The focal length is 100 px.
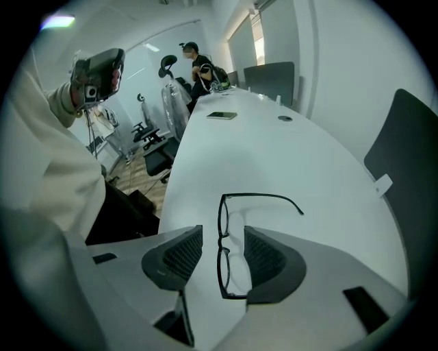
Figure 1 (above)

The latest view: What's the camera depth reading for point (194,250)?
The camera's distance to point (194,250) comes out to 9.1cm.
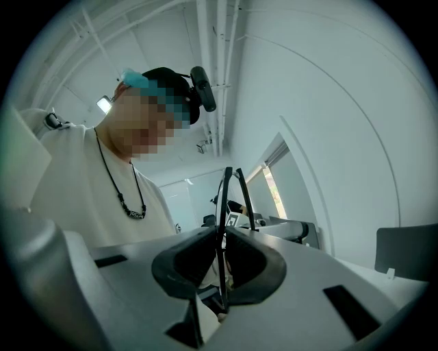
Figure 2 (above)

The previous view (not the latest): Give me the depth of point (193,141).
Point (193,141) sits 40.9cm from the camera.
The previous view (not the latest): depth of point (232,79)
Looking through the camera, point (232,79) is about 126.2cm away.
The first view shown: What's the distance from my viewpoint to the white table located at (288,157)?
The estimated depth of the white table located at (288,157) from the camera is 25.2cm.
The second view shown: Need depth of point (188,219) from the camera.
The distance between the lens and point (188,219) is 251.3cm.
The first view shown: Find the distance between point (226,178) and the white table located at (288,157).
The actual distance between point (226,178) and the white table located at (288,157) is close to 17.9cm.
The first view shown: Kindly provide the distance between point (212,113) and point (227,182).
The distance from point (212,113) to point (227,182) is 49.5cm.
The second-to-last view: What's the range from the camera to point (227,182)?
From where the picture was taken, point (227,182) is about 24.6cm away.
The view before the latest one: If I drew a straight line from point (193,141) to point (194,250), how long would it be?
The direct distance between point (193,141) and point (194,250) works out to 39.5cm.
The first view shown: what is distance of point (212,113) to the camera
The camera sees point (212,113) at a depth of 55.7cm.
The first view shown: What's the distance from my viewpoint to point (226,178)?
In camera coordinates, point (226,178) has a depth of 25.6cm.
